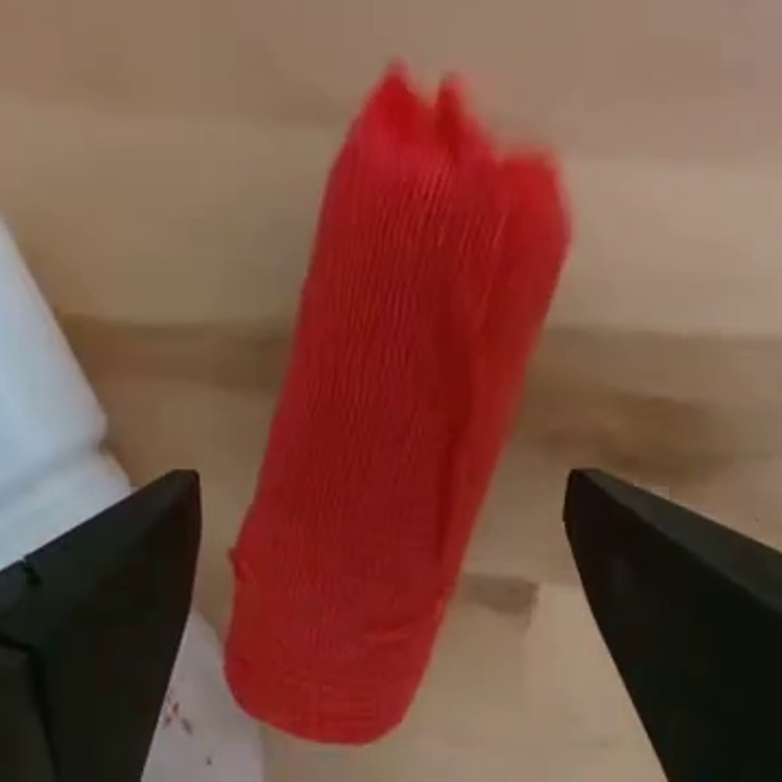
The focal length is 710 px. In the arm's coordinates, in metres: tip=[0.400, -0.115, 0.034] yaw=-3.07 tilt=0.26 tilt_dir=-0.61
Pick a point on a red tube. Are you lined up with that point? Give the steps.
Red tube: pixel (392, 413)
Where the gripper would land: (408, 489)
Gap right in the picture ≈ -0.003 m
Gap up in the picture ≈ 0.013 m
Picture right, in the arm's axes = (cos(yaw), sin(yaw)) = (cos(-3.07), sin(-3.07)) = (-0.997, -0.072)
Picture up, in the arm's axes = (-sin(yaw), cos(yaw)) = (0.072, -0.997)
Move = gap right * picture right + gap up * picture up = -0.003 * (-0.997, -0.072) + 0.013 * (0.072, -0.997) = (0.004, -0.013) m
Goal = tip + move = (0.400, -0.115) + (0.004, -0.013) = (0.404, -0.128) m
Distance to move = sqrt(0.004^2 + (-0.013)^2) = 0.014 m
Lined up (within 0.02 m)? 0.014 < 0.02, so yes
